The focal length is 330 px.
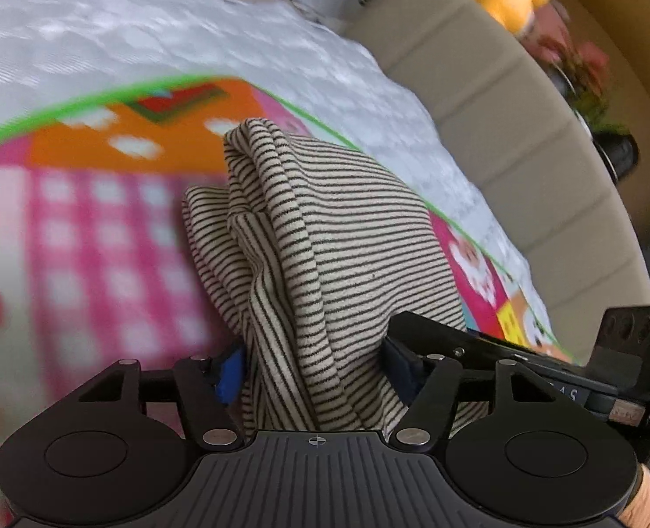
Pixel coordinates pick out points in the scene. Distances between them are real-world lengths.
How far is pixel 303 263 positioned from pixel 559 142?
2.501 feet

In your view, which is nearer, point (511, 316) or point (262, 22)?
point (262, 22)

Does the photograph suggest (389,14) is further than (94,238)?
Yes

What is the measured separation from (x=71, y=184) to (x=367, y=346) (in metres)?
0.17

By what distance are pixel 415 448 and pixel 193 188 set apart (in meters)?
0.16

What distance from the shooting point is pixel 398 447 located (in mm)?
60

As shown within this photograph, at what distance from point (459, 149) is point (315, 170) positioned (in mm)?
678

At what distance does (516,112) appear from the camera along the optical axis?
599 millimetres

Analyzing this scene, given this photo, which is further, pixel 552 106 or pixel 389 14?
pixel 389 14

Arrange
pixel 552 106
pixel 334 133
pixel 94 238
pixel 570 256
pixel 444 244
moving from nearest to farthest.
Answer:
pixel 94 238, pixel 334 133, pixel 444 244, pixel 552 106, pixel 570 256

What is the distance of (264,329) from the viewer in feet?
0.39

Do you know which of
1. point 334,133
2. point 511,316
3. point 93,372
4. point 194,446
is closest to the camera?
point 194,446

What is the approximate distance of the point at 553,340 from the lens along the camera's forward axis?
20.76 inches

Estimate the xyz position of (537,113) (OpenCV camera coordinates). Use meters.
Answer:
(0.488, -0.340, 0.575)

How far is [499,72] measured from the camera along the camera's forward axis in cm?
58.2

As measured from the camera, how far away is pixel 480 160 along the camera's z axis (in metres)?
0.68

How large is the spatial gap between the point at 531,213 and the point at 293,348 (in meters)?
0.75

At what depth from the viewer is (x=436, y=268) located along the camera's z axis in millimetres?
182

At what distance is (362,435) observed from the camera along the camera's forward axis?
0.06m

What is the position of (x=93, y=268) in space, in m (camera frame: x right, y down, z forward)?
(-0.107, 0.002, 0.125)

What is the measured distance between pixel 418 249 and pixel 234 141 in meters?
0.11

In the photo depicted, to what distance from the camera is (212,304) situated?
0.16 metres

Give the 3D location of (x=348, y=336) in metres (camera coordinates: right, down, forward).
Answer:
(0.010, 0.030, 0.134)
